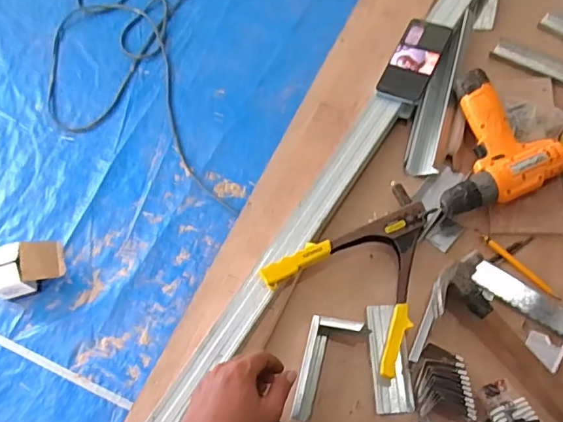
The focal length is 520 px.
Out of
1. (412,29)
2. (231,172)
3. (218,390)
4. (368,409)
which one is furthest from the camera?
(231,172)

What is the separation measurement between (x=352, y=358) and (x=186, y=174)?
1191 mm

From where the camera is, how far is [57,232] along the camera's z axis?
175.0 centimetres

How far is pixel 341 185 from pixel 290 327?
0.226 metres

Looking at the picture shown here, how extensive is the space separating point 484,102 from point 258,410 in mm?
553

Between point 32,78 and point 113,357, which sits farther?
point 32,78

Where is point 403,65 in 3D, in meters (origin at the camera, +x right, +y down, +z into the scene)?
(0.197, -0.223, 0.858)

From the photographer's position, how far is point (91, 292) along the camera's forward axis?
1622 mm

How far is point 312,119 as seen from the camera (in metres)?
0.870

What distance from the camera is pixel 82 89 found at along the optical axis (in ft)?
6.564

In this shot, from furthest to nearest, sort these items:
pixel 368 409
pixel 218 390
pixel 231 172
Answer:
pixel 231 172, pixel 368 409, pixel 218 390

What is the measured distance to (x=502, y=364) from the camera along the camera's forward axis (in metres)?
0.643

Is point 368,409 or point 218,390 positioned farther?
point 368,409

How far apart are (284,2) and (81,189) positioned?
97.0 cm

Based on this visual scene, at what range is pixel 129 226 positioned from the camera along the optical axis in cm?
170.2

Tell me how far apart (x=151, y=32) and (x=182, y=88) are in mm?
278

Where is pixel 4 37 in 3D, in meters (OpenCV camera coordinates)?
(-1.023, -0.619, 2.146)

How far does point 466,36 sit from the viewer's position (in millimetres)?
897

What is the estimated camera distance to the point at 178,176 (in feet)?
5.786

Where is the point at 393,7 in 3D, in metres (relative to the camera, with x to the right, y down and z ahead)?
(0.201, -0.346, 0.965)

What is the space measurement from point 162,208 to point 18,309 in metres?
0.542

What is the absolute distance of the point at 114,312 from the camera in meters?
1.578
